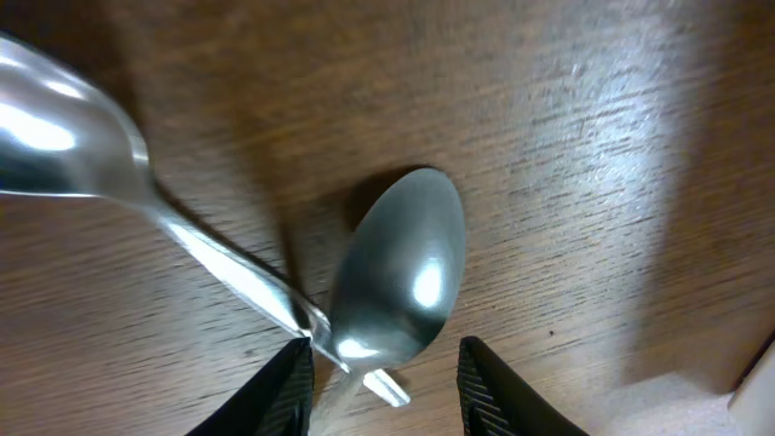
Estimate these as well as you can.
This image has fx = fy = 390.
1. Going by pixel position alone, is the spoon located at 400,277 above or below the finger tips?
above
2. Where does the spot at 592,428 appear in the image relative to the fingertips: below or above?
below
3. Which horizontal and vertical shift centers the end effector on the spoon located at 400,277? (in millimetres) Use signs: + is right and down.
(3, -27)
